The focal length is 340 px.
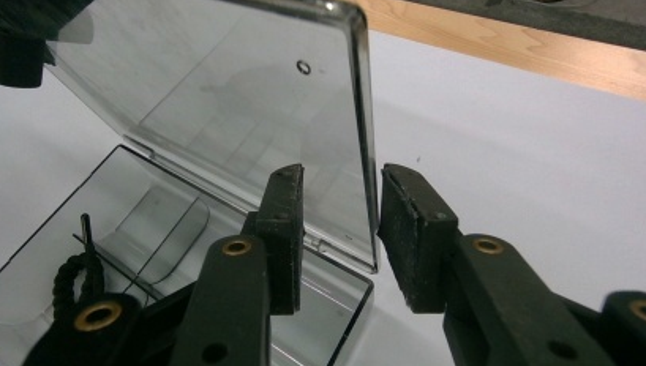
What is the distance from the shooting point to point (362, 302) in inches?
5.83

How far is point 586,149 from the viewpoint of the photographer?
8.33 inches

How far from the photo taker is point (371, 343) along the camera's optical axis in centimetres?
17.9

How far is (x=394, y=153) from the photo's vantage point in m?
0.233

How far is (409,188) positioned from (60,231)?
0.697 ft

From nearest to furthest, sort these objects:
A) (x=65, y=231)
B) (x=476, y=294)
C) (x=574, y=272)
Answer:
(x=476, y=294)
(x=574, y=272)
(x=65, y=231)

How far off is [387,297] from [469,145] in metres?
0.113

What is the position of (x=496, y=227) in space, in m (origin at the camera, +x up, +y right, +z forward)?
(-0.026, 0.100, 0.197)

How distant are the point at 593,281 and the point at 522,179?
65 mm

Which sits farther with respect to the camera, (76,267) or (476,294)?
(76,267)

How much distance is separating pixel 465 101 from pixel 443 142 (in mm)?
40

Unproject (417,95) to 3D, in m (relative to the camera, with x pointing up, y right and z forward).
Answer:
(0.065, 0.071, 0.255)

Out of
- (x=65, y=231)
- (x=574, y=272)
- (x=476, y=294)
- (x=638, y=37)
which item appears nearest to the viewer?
(x=476, y=294)

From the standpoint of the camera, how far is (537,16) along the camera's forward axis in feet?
3.794

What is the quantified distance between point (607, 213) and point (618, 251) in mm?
22

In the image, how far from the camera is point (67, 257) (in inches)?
8.37

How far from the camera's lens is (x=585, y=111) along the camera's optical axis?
0.226m

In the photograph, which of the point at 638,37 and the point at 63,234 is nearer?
the point at 63,234

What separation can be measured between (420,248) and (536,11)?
1.436 meters

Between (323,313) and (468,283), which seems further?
(323,313)

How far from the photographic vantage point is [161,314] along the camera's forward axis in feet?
0.210

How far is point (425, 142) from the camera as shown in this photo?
23.3 cm

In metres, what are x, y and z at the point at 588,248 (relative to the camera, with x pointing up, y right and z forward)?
(-0.035, 0.143, 0.183)
